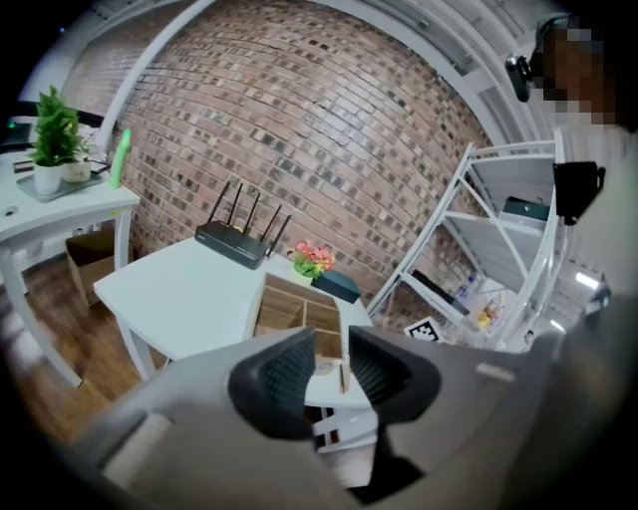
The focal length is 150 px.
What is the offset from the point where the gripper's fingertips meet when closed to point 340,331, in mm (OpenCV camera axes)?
(32, 118, 197)

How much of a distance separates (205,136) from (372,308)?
4.141 feet

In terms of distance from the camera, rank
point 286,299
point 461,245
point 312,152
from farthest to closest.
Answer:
point 461,245, point 312,152, point 286,299

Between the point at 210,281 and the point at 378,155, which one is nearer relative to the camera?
the point at 210,281

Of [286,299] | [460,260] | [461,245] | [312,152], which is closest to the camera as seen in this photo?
[286,299]

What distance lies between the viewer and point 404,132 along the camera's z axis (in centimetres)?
59.7

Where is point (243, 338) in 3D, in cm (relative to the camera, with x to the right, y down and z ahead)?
(-15.4, 16.7, 25.3)

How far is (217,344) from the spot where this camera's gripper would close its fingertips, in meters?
0.251

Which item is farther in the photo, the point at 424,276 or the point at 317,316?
the point at 424,276

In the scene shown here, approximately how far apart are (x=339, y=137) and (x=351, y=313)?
78.9 cm

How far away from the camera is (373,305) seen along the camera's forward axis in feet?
2.673

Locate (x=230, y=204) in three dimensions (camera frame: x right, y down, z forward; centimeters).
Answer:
(-43.1, -23.0, 62.8)

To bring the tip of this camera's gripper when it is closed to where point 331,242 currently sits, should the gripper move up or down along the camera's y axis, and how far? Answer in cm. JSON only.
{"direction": "up", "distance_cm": 10.7}

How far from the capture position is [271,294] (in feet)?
0.930

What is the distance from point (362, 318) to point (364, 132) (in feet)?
2.821

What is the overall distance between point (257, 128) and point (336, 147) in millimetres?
373

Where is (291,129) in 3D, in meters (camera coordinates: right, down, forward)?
(-0.138, -0.555, 0.557)

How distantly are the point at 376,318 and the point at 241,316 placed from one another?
88.3cm

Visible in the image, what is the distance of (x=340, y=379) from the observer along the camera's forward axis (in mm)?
284

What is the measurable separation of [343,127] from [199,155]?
699 millimetres

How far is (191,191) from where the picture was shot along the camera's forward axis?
1.894ft

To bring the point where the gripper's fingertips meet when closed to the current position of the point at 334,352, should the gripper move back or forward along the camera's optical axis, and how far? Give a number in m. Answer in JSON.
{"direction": "forward", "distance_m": 0.177}

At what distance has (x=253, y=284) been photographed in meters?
0.430

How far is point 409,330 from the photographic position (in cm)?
27.7

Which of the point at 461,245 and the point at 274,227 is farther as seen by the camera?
the point at 461,245

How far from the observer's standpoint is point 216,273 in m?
0.368

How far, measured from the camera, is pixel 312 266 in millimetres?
481
